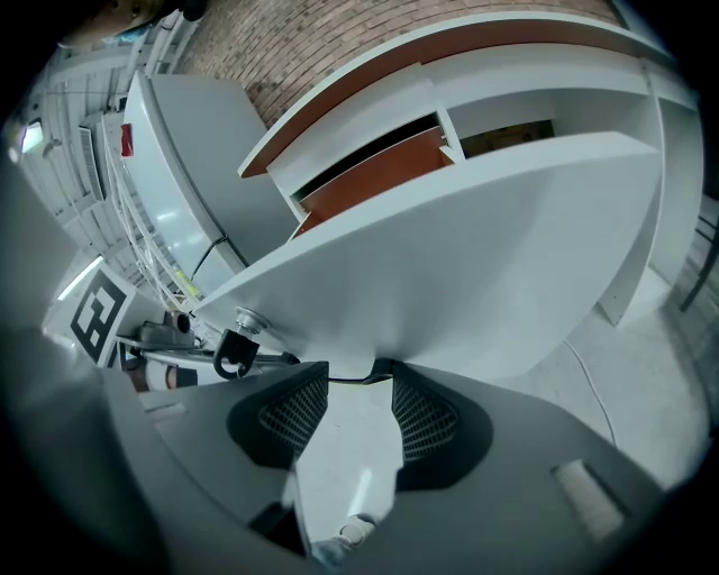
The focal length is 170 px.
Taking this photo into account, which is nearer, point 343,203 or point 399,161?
point 399,161

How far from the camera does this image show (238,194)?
48.9 cm

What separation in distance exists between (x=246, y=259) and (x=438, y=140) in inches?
23.06

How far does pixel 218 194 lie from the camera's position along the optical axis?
422 mm

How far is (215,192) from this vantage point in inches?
16.22

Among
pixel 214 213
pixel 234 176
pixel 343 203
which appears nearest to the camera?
pixel 343 203

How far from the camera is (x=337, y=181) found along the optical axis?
0.937 ft

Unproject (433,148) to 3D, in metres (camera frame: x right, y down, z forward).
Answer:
(0.113, -0.204, 0.212)

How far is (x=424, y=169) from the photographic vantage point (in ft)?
0.792

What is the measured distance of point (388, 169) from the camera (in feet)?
0.834

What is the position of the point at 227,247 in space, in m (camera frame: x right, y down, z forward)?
(-0.405, -0.101, 0.438)

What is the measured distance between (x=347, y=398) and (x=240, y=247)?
66.3 cm

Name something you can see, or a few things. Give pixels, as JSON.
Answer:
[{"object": "black hook", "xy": [234, 352]}, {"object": "panel", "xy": [472, 248]}]

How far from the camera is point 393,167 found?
0.822 feet

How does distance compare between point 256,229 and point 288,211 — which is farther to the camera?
point 288,211

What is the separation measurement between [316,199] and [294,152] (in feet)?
0.327

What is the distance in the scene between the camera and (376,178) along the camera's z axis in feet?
0.885

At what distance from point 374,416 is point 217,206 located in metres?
0.867
